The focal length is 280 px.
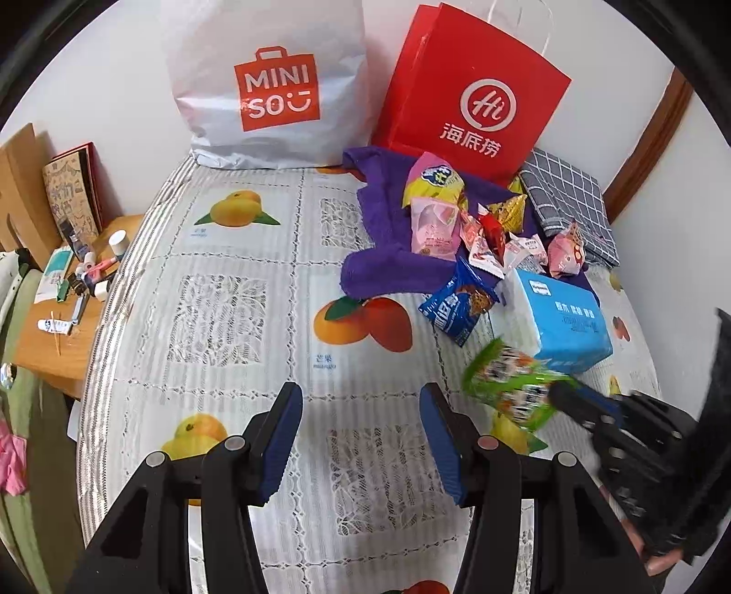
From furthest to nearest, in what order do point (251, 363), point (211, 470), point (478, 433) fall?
point (251, 363)
point (478, 433)
point (211, 470)

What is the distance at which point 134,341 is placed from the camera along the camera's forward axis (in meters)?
0.168

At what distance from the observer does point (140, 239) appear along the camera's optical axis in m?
0.216

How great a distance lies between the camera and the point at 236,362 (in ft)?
0.610

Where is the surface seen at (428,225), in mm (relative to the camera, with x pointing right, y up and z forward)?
(68, 93, 267)

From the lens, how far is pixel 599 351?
0.713 feet

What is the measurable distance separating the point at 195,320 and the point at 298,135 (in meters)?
0.236

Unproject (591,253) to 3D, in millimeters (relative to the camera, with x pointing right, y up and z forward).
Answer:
(459, 127, 407)

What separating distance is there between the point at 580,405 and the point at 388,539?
0.492 feet

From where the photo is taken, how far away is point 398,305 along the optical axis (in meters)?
0.248

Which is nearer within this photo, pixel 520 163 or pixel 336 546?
pixel 336 546

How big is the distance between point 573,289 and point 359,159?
0.989ft

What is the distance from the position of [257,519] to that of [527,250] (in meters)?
0.382

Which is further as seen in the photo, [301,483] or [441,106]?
[441,106]

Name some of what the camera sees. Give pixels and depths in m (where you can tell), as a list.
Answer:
- low wooden counter [69, 338]
- fruit-printed bedspread [219, 293]: 0.210 m
- purple towel [389, 256]: 0.225 m

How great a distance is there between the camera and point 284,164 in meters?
0.319

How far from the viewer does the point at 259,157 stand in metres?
0.300

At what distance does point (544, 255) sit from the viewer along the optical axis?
330mm
